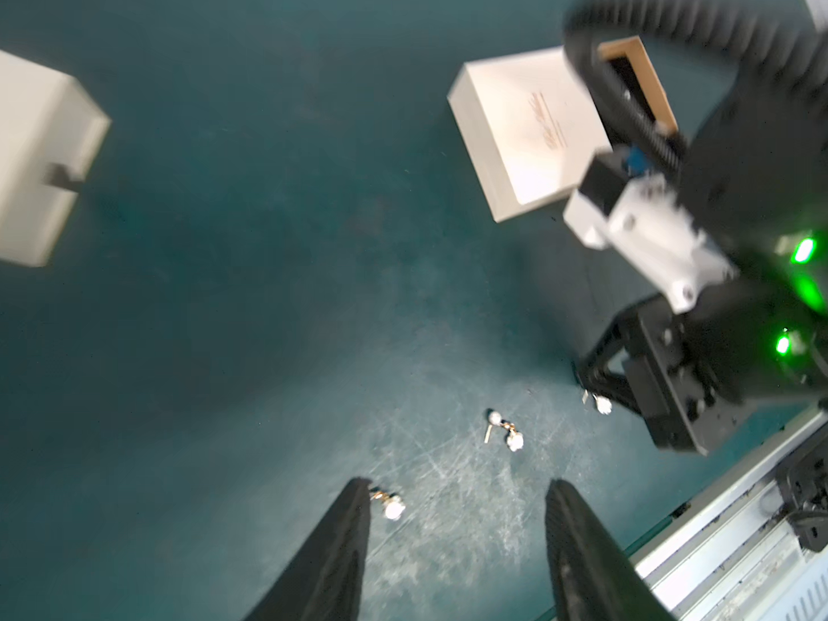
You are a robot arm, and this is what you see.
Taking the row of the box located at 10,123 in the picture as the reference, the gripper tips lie below it.
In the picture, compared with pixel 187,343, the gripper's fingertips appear lower.
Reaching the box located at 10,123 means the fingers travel 0.186 m to the left, 0.073 m up and 0.109 m forward.
